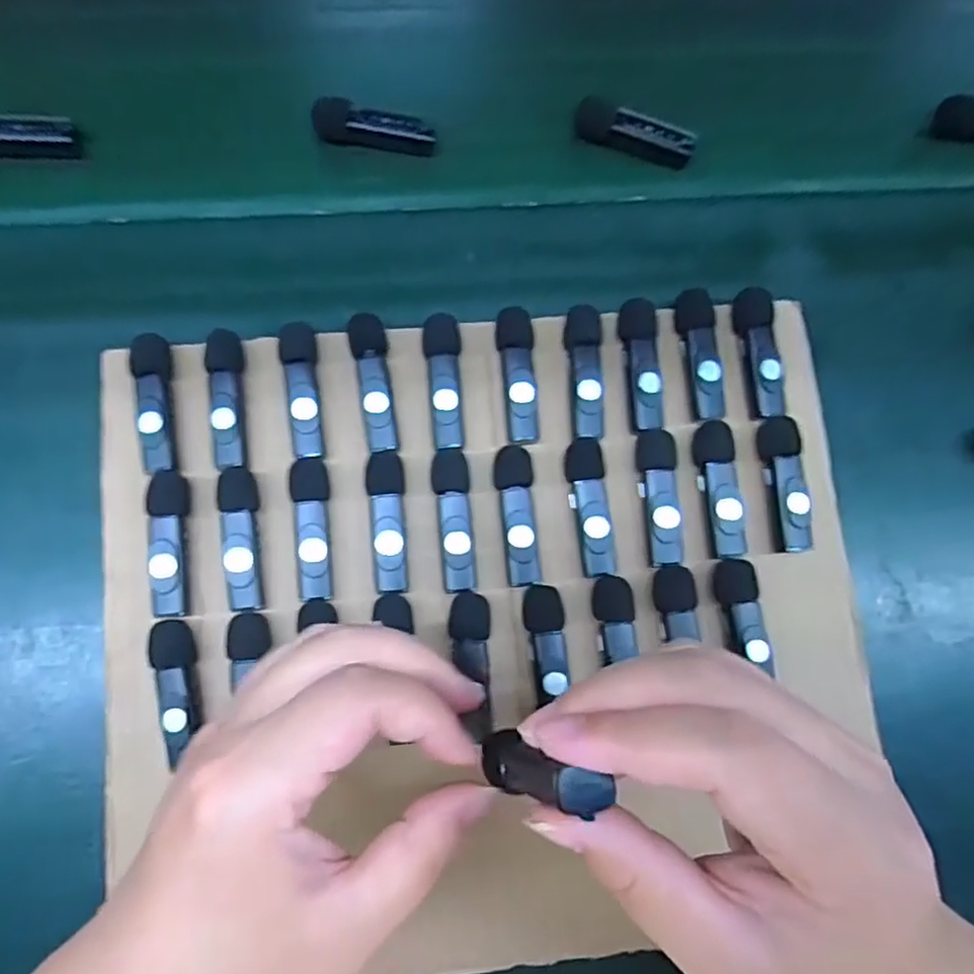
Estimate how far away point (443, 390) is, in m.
0.316
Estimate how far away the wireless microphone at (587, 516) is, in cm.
31.6
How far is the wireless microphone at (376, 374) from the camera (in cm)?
32.0
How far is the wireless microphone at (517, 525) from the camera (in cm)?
31.5
